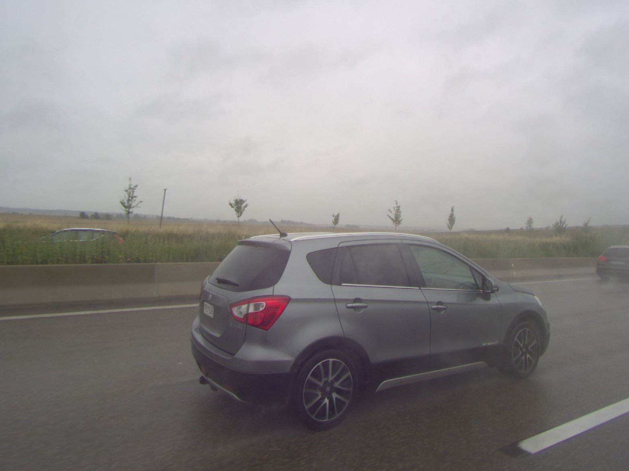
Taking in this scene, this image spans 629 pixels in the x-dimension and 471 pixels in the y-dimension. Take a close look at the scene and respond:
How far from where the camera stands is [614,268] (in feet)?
48.1

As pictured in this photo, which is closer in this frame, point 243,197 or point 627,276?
point 627,276

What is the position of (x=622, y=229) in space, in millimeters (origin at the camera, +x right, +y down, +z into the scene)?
(18427, -336, 24174)

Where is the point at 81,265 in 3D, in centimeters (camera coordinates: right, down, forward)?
(-524, 64, 878)

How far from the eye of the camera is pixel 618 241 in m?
23.9

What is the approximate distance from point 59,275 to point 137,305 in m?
7.57

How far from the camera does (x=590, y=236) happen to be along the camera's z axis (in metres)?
21.8

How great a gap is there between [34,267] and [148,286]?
7258 mm

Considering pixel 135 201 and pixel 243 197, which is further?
pixel 243 197

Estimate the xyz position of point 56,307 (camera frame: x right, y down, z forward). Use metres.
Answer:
(-1.55, 0.41, 2.34)

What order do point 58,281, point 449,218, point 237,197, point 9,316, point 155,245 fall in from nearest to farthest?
point 9,316 → point 58,281 → point 155,245 → point 237,197 → point 449,218

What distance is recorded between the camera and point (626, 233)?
2406 centimetres

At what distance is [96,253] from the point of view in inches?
367

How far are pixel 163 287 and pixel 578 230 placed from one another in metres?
23.5

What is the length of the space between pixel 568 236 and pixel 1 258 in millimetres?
24839

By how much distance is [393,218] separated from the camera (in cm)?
4680

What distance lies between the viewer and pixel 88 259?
907 cm

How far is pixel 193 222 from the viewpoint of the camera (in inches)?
1307

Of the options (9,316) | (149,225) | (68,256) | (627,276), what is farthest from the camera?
(149,225)

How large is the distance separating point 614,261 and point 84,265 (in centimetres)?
1724

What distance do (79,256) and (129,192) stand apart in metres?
24.8

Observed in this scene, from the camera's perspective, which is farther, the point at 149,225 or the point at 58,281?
the point at 149,225

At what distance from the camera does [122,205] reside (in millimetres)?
31288
